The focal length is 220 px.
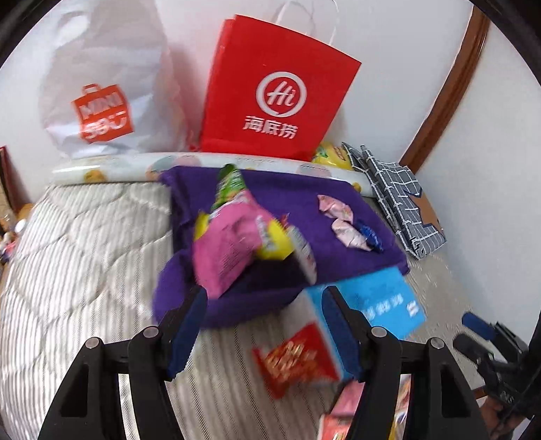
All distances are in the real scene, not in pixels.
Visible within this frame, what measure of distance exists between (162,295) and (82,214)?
188 mm

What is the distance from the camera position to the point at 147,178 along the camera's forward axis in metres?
0.280

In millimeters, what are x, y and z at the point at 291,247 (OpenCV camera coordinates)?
(20, 25, 201)

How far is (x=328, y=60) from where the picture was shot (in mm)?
278

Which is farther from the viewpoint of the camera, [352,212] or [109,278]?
[352,212]

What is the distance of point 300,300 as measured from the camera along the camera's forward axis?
182 millimetres

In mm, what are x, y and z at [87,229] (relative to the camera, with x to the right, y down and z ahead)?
(-230, 7, 198)

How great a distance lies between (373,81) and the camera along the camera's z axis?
1.397 feet

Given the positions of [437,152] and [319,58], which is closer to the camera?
[319,58]

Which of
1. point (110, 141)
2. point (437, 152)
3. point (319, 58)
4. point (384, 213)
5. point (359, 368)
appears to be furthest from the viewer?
point (437, 152)

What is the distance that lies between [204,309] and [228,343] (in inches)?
3.63

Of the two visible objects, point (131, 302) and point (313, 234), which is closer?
point (131, 302)

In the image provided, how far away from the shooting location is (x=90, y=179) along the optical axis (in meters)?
0.233

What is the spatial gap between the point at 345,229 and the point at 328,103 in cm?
22.8

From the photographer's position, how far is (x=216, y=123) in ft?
1.077

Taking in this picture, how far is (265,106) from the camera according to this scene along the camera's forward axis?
327mm

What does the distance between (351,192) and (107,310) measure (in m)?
0.428

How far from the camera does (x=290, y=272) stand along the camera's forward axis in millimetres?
222

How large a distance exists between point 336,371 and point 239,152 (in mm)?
361

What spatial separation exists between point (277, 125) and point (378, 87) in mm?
340

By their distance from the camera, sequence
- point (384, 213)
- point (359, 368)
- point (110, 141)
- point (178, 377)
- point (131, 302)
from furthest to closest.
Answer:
point (384, 213), point (110, 141), point (131, 302), point (178, 377), point (359, 368)

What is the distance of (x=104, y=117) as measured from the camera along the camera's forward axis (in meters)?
0.213

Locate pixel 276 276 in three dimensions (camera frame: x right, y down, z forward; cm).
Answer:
(0.7, 6.0, 22.3)
